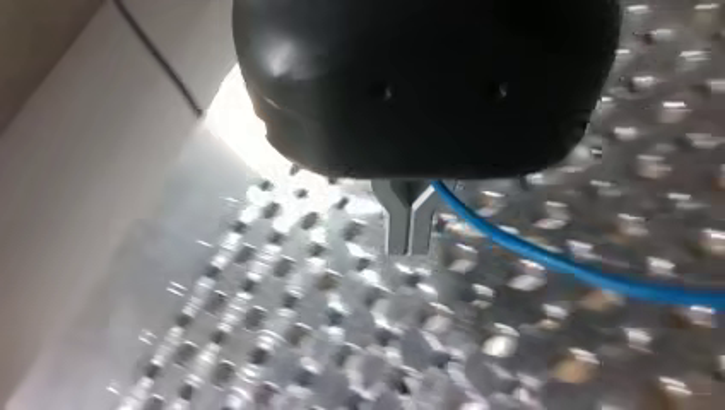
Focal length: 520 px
is the surface at (382, 374) more distant from the lens than the surface at (202, 87)
Reply YES or NO. NO
How far away from the viewer does the surface at (493, 318) sit in cm? About 14.6 cm from the camera.
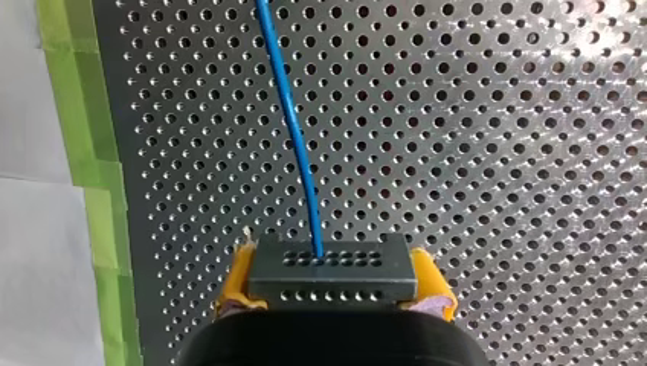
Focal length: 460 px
How far away from the viewer does the surface at (545, 260) sit in cm? About 38.2 cm from the camera.
